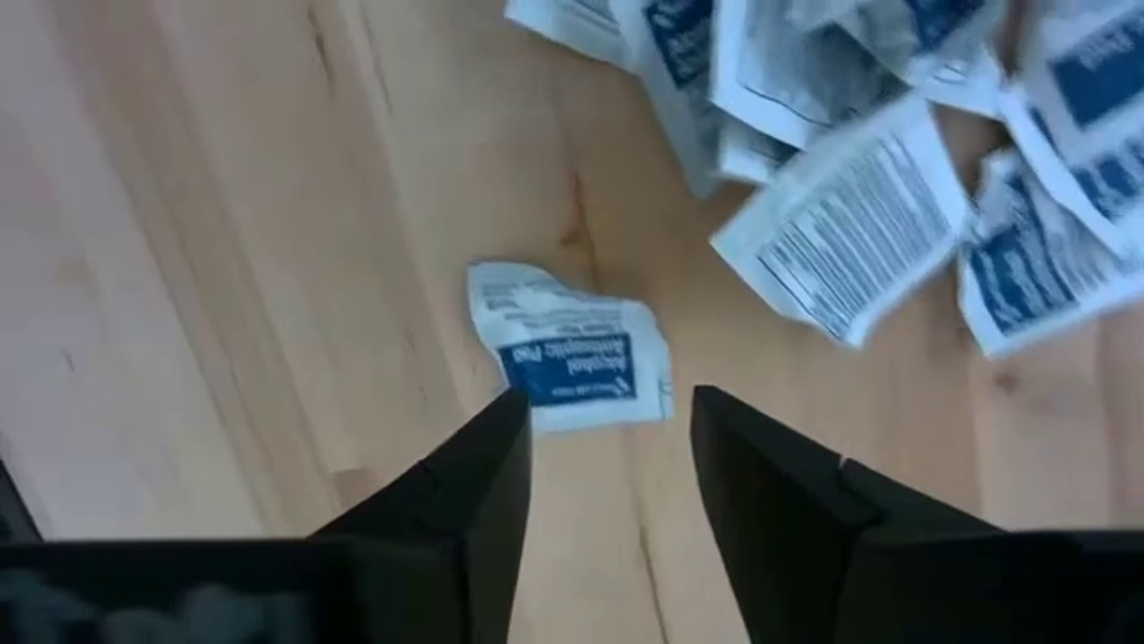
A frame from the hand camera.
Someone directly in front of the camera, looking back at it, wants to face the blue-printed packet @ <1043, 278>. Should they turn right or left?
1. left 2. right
1.
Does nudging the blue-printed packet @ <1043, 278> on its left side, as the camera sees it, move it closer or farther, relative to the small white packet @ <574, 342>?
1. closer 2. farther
2.
